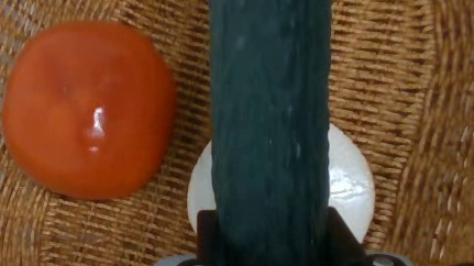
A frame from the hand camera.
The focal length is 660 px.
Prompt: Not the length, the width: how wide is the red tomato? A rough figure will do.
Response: around 8cm

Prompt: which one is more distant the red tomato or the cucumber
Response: the red tomato

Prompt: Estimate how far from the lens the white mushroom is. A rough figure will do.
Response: around 28cm

